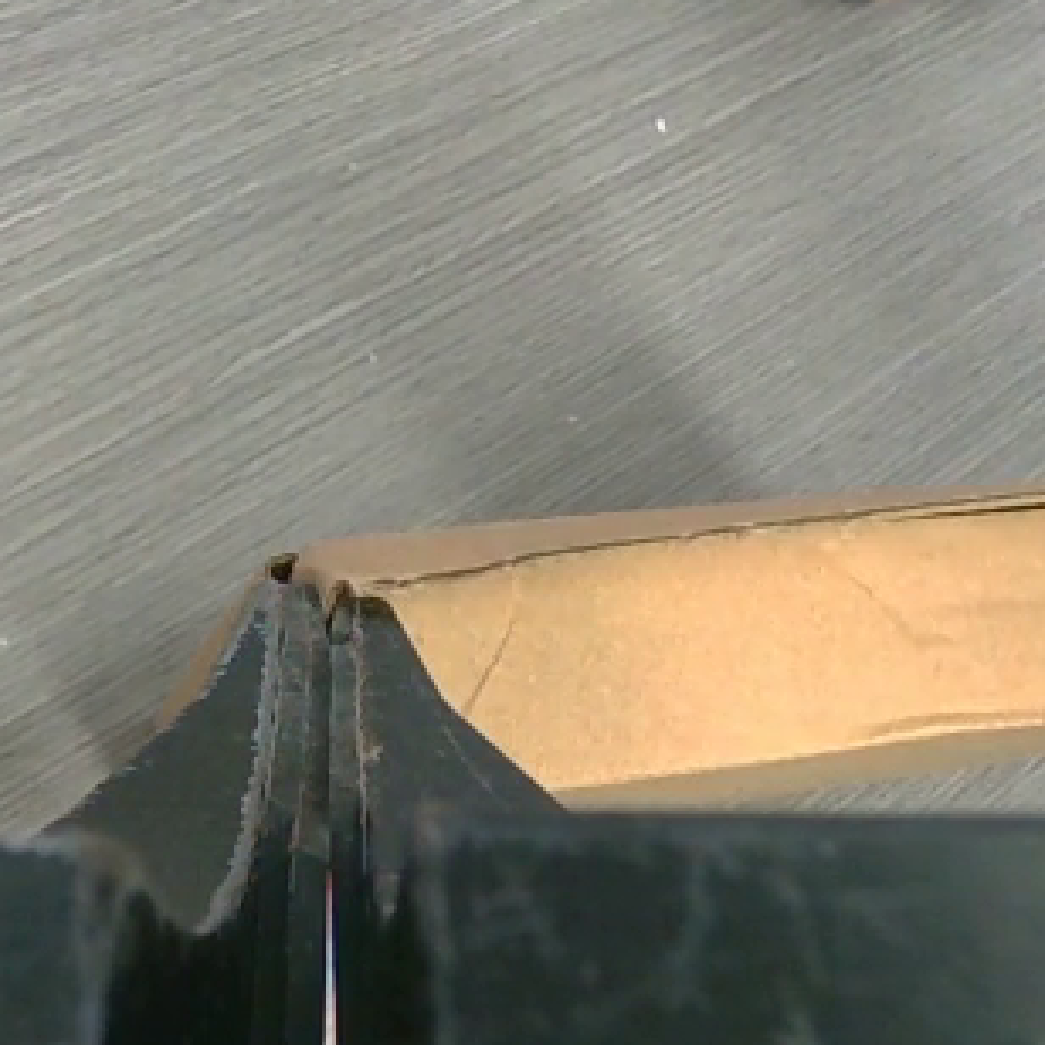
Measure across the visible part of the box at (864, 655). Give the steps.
Physical span ≈ 3.7 cm
Endpoints: (853, 500), (874, 774)
Span in pixels = √((874 - 853)² + (774 - 500)²) = 275 px
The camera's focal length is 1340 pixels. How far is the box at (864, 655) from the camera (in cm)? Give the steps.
Depth = focal length × physical span / span in pixels = 1340 × 3.7 / 275 = 18.0 cm
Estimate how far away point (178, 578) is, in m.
0.29
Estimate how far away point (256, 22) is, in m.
0.33
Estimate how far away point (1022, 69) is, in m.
0.41
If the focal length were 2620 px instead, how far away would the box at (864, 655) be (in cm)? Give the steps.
Depth = focal length × physical span / span in pixels = 2620 × 3.7 / 275 = 35.3 cm
